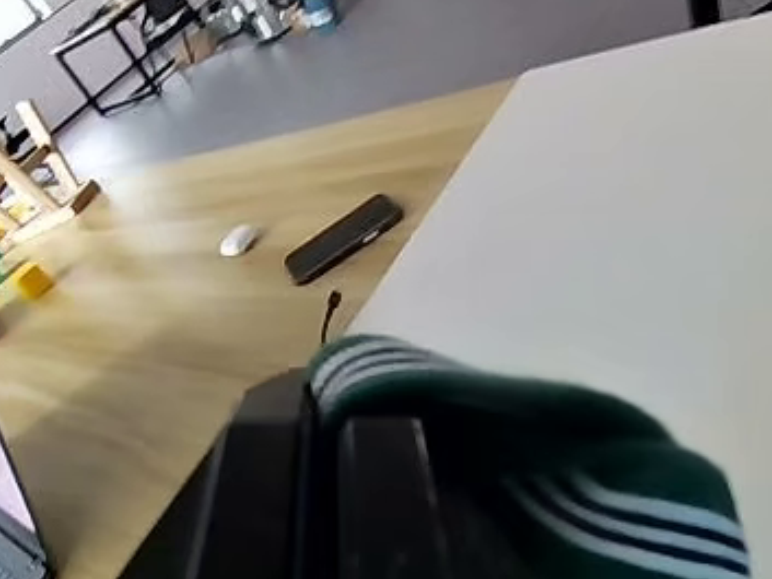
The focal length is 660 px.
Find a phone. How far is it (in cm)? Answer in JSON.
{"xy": [355, 230], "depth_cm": 71.4}
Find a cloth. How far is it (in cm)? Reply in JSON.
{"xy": [622, 523], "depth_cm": 9.7}
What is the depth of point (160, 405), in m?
0.678
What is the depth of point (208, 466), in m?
0.077
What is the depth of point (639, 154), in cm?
56.6
